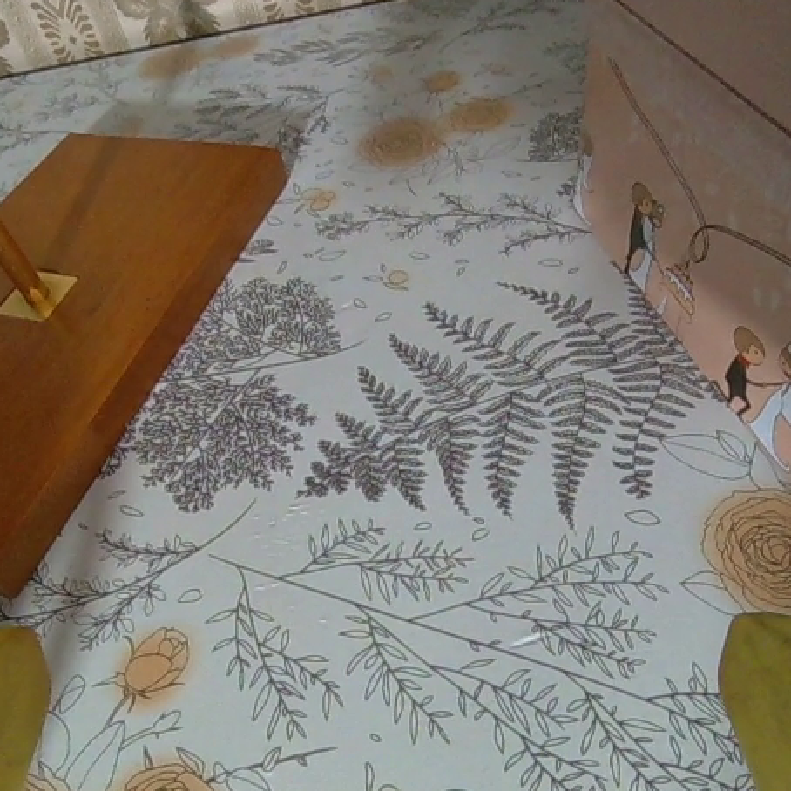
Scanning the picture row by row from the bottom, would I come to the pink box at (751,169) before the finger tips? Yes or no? No.
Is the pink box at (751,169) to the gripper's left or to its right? Right.
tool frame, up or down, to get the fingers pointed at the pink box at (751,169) Up.
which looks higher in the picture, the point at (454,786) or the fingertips The fingertips.
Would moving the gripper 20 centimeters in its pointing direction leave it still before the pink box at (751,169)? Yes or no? No.
